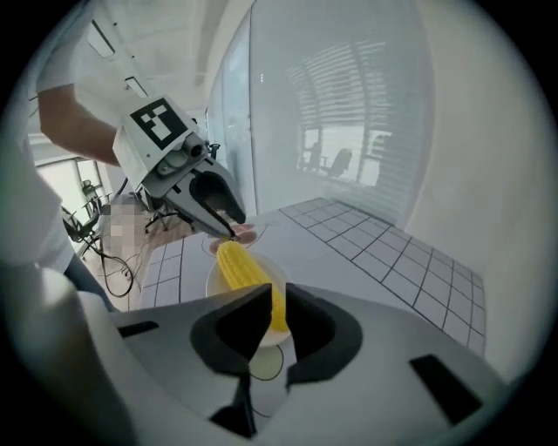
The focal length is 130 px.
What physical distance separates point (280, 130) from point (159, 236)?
1951mm

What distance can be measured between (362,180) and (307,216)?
0.22m

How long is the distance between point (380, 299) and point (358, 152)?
1.333 ft

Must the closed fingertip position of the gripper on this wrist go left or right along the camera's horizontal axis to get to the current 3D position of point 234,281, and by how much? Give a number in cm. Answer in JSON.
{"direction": "left", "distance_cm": 5.5}

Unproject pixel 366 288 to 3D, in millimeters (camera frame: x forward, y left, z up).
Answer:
(170, -137, -107)

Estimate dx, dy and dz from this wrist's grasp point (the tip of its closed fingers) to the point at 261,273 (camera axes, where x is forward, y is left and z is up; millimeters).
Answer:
(69, 17, -22)

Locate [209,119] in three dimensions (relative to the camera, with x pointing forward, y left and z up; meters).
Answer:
(2.339, 1.590, 2.307)

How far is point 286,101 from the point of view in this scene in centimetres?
51.8

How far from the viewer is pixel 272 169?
82.6cm

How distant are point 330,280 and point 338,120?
491 mm

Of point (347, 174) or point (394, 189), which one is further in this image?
point (347, 174)

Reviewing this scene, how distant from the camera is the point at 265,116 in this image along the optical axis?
698mm

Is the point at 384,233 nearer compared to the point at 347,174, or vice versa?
the point at 384,233

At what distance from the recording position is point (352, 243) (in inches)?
10.54

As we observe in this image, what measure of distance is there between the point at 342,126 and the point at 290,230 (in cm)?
39.3

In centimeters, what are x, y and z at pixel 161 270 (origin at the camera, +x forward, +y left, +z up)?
(20.6, 24.2, -10.3)

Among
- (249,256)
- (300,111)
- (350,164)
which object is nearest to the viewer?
(249,256)

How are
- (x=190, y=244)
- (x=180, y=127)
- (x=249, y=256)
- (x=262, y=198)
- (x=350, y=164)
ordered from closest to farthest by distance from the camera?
(x=180, y=127) → (x=249, y=256) → (x=190, y=244) → (x=350, y=164) → (x=262, y=198)

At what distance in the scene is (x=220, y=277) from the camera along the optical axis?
19.4cm

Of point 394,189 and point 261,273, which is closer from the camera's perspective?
point 261,273

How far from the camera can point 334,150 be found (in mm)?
425

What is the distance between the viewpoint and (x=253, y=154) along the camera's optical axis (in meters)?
1.00

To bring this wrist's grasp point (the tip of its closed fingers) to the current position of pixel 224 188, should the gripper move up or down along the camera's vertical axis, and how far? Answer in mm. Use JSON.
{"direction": "up", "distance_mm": 104}

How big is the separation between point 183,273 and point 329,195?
537mm

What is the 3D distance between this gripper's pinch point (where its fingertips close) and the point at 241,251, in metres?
0.11

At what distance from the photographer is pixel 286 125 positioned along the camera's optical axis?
0.58m

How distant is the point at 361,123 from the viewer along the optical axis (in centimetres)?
30.7
